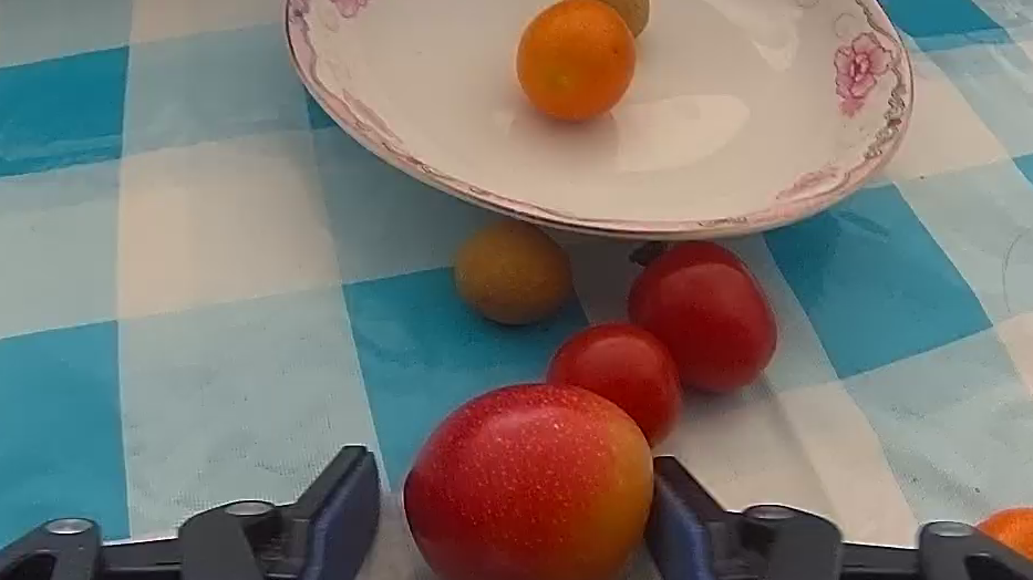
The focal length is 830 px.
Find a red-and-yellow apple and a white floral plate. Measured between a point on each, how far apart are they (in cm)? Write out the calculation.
Red-and-yellow apple: pixel (528, 496), depth ≈ 12.4 cm
White floral plate: pixel (768, 96), depth ≈ 24.5 cm
Offset in the image plane ≈ 11.9 cm
Depth offset = 24.5 - 12.4 = 12.1 cm
Straight-line distance = √(offset in the image plane² + depth offset²) = √(11.9² + 12.1²) = 17.0 cm
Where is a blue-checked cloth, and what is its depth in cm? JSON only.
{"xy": [18, 237], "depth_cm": 19.3}
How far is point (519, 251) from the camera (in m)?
0.18
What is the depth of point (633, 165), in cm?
22.4
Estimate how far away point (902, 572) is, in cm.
9.2
